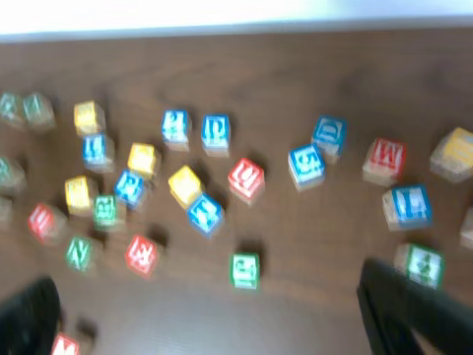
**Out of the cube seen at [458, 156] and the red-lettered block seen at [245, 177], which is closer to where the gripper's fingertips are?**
The red-lettered block.

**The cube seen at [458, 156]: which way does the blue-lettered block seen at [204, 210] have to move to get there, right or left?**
Right.

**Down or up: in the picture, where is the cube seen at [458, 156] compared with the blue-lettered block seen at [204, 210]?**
Up.

